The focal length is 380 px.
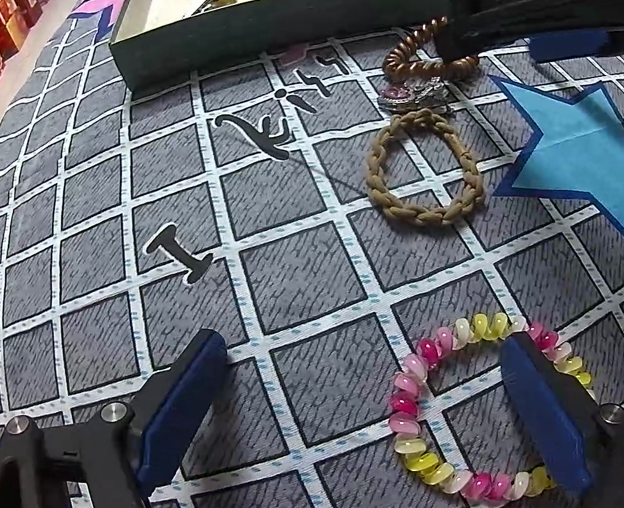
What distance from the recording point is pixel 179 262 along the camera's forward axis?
141mm

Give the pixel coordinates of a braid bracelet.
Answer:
(423, 173)

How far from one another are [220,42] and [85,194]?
11.1 cm

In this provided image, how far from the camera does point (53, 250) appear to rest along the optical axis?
0.151 meters

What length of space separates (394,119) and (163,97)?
0.131 m

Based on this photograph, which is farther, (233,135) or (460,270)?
(233,135)

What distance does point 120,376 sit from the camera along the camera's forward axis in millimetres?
122

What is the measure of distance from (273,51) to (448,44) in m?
0.103

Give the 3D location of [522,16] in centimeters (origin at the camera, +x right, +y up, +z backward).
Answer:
(6.0, 7.0, -8.3)

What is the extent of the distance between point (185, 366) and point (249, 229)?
0.063 metres

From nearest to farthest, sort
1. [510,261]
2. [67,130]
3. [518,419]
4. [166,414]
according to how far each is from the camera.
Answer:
[166,414] < [518,419] < [510,261] < [67,130]

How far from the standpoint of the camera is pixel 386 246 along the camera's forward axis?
0.136 meters

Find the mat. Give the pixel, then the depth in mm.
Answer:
[297, 253], 139 mm

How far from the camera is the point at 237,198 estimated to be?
15.3 cm

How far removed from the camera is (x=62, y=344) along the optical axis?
0.129 metres

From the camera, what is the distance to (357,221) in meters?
0.142

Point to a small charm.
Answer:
(414, 96)

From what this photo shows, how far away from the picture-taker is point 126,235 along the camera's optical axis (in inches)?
5.89

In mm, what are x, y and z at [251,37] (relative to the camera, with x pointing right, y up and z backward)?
(-38, 123, -191)

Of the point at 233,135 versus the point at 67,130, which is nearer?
the point at 233,135

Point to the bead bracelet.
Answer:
(414, 425)
